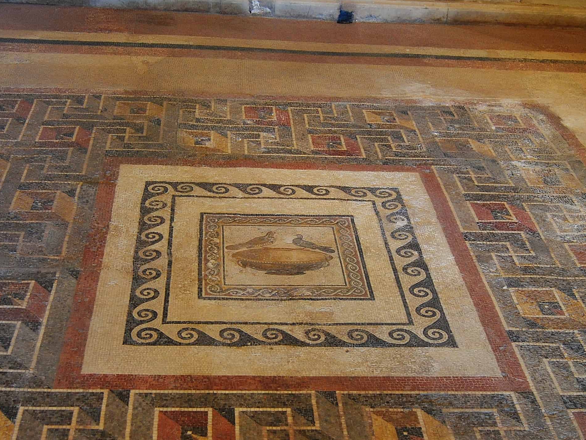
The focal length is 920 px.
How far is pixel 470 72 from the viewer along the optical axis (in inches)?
234

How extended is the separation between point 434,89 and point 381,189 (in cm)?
143

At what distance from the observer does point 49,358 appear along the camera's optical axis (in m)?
3.16

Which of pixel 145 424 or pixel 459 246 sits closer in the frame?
pixel 145 424

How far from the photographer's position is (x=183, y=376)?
10.2ft

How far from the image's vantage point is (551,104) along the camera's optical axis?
217 inches

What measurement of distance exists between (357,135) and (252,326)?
72.4 inches

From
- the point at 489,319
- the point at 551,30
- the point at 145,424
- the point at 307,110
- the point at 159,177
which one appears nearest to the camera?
the point at 145,424

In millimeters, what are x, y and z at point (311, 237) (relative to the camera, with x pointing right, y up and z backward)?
(79, -79, -3987)

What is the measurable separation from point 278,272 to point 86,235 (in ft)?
2.79

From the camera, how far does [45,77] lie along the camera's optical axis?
5.41m

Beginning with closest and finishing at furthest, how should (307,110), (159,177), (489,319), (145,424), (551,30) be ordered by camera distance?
(145,424) < (489,319) < (159,177) < (307,110) < (551,30)

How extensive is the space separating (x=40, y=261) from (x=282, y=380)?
3.94 feet

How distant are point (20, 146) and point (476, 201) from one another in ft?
7.40

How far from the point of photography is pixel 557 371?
328 cm

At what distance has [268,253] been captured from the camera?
385cm

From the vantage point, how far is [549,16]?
22.5 ft

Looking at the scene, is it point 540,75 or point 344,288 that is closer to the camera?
point 344,288

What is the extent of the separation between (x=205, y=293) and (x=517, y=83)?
304cm

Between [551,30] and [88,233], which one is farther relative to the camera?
[551,30]

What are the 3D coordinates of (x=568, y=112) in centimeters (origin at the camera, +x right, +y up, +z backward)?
(160, 62, -542)

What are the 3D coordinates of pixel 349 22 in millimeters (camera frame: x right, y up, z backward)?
(405, 1422, -6753)

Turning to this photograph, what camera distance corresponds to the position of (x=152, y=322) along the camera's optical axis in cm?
339
